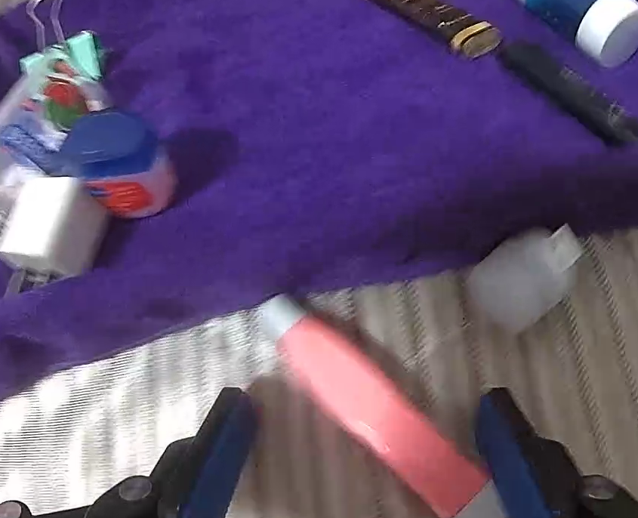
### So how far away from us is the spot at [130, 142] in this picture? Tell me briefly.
Looks like 5 inches.

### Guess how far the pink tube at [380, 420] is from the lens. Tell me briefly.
I'd estimate 4 inches.

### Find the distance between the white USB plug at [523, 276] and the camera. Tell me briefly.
The depth is 4 inches.

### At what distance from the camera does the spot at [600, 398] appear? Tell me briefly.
It's 4 inches away.

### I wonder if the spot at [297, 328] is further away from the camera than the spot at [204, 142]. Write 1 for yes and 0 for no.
0

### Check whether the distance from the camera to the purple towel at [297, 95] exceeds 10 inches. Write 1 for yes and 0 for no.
0

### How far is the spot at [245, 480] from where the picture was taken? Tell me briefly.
It's about 4 inches away.

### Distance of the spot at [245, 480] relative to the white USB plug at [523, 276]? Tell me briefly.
~4 inches

